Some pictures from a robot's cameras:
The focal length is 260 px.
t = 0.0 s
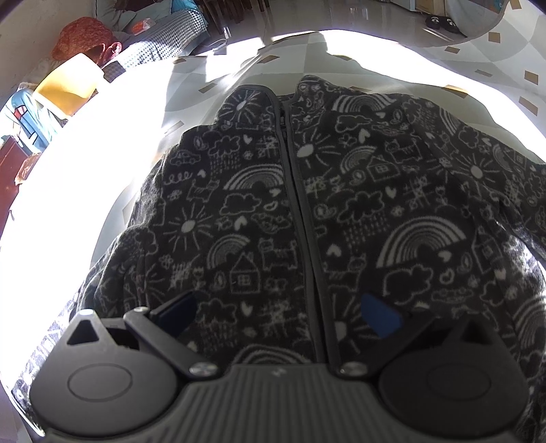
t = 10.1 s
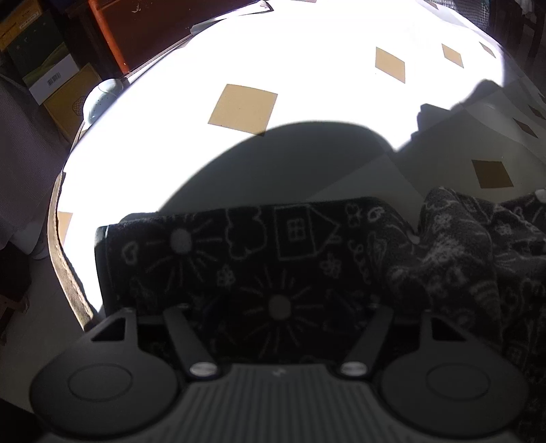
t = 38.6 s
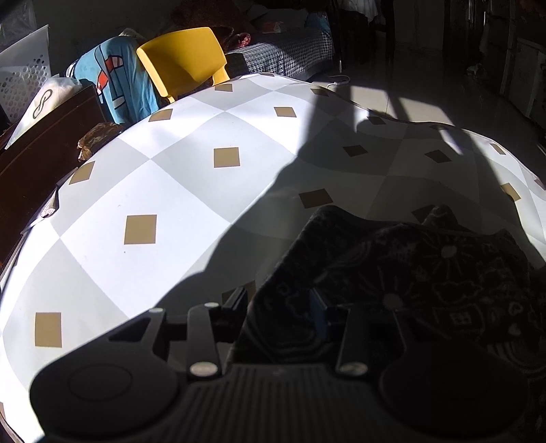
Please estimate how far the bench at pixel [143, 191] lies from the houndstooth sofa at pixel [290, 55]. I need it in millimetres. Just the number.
1063

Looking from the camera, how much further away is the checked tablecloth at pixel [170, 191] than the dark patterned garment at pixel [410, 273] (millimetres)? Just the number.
144

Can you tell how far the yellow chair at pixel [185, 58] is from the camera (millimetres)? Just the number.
469

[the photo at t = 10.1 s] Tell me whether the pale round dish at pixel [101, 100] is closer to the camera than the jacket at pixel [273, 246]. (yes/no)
no

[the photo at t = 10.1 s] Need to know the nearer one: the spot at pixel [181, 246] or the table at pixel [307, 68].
spot at pixel [181, 246]

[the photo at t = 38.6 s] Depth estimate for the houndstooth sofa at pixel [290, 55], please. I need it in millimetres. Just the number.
979

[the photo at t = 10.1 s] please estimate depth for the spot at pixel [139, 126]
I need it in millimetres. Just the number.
160

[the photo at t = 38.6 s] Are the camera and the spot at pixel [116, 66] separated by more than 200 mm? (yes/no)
yes

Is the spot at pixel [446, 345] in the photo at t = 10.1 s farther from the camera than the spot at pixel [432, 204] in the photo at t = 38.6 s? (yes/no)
no

